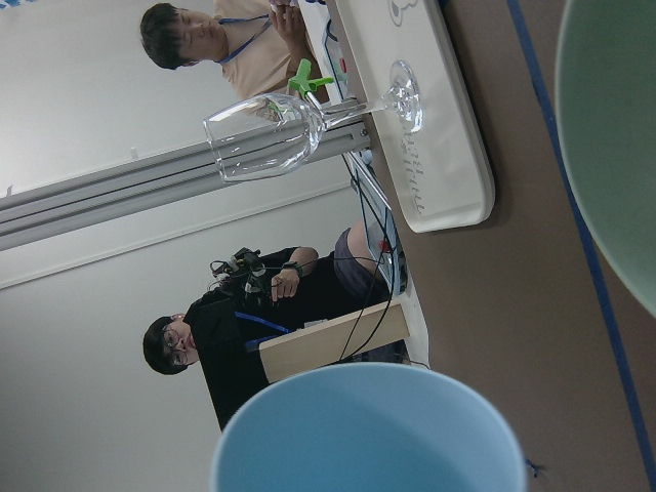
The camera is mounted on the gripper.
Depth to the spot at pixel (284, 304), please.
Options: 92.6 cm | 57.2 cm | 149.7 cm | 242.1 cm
149.7 cm
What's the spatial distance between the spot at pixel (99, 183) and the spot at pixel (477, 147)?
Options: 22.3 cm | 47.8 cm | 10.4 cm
47.8 cm
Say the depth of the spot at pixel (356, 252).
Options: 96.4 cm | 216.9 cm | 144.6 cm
144.6 cm
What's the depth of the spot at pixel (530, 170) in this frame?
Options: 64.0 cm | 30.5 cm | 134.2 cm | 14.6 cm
30.5 cm
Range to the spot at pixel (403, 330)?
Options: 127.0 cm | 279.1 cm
127.0 cm
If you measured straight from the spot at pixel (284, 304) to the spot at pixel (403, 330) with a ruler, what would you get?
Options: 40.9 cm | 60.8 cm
40.9 cm
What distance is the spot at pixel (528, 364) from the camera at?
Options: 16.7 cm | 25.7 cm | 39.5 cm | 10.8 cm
39.5 cm
